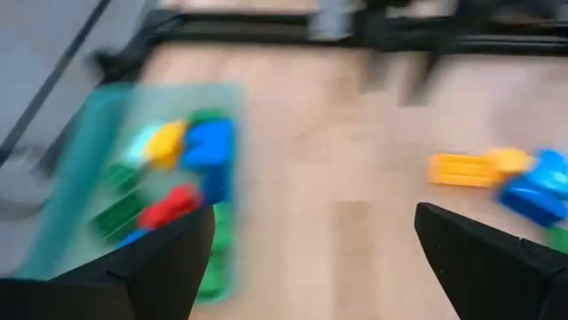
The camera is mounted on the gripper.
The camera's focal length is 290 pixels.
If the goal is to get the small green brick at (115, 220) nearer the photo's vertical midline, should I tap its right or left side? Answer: Left
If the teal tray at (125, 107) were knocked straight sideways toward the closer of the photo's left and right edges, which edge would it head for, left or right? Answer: Left
